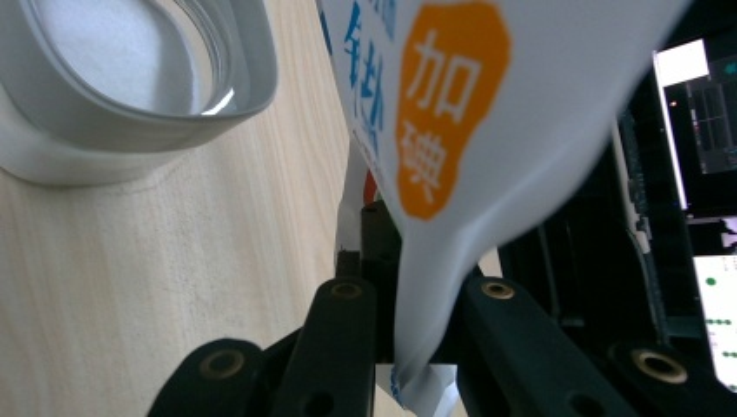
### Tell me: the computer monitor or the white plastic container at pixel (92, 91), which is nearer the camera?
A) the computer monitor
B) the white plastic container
B) the white plastic container

